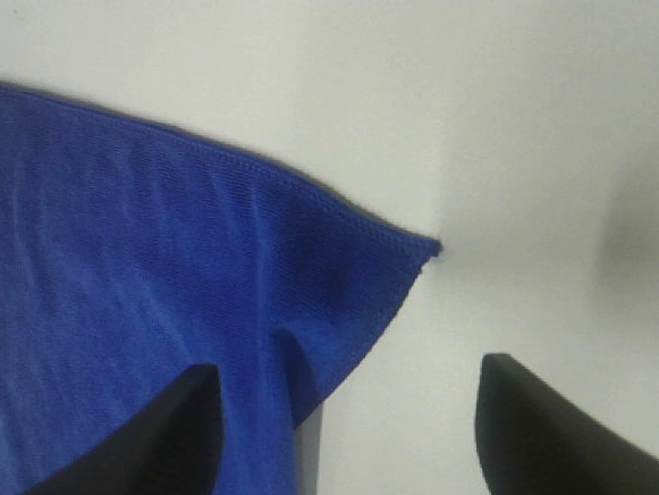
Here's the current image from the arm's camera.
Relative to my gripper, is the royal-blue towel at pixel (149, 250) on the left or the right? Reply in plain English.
The answer is left.
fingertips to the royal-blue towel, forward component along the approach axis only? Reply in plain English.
About 117 mm, forward only.
